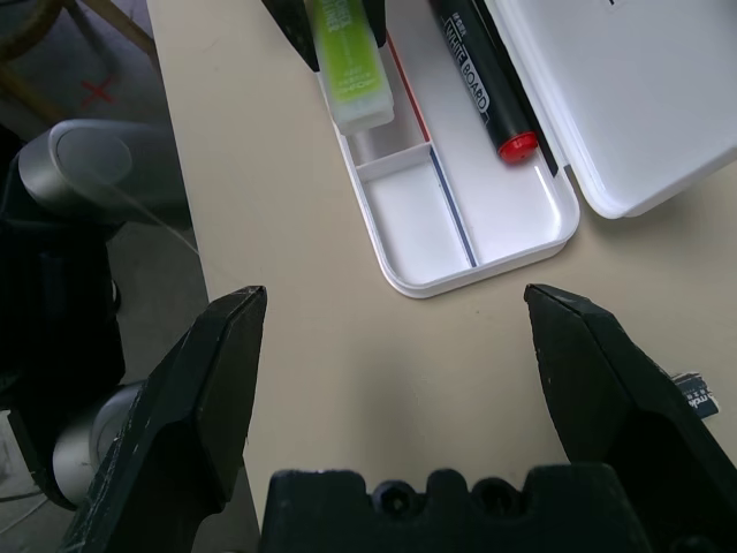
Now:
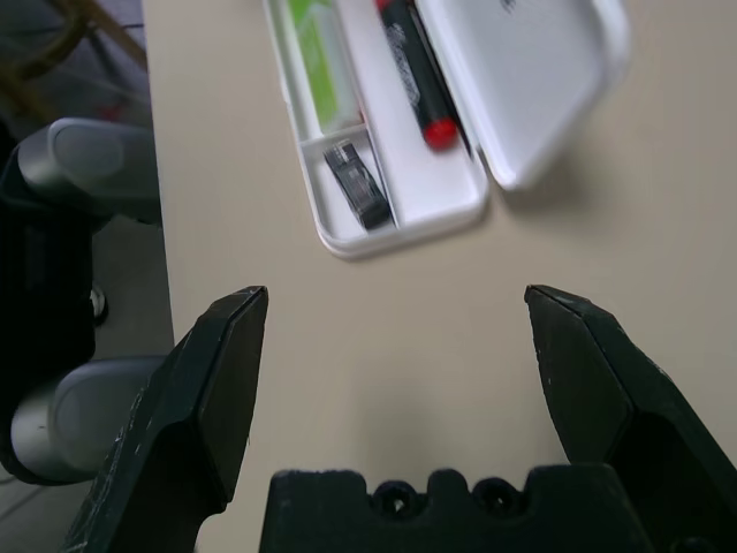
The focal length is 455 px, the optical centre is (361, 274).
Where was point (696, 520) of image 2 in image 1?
on the gripper
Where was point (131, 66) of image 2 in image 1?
[116, 36]
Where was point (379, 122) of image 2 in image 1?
[444, 139]
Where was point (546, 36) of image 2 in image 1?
[680, 46]
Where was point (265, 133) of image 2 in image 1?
[309, 150]
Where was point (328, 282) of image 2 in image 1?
[398, 327]
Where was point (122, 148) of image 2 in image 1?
[130, 149]
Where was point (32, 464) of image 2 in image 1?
[74, 498]
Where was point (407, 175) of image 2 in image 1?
[479, 199]
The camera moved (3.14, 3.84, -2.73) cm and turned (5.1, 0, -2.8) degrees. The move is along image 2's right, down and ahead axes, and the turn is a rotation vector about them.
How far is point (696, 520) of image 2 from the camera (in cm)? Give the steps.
Same point in image 1: it moves with the camera, so can't triangulate
Estimated depth ≈ 6.7 cm
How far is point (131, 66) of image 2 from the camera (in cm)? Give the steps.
Same point in image 1: (116, 36)
Lens distortion: small
Without the rotation = (116, 36) rotated by (-5.1, 0, 2.8) degrees = (137, 74)
Shift in y = 74 - 66 = 8 px, too small to triangulate
Estimated depth ≈ 137.2 cm
